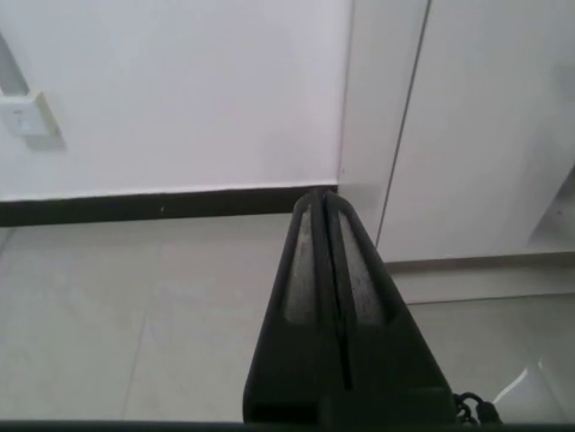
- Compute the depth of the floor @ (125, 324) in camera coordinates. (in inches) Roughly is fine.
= 29
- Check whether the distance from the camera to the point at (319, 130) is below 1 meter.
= yes
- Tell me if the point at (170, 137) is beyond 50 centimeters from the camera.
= yes
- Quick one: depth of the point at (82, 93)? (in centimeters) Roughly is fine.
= 71
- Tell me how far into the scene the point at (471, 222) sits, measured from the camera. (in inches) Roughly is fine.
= 24
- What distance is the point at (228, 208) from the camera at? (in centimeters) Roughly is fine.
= 89
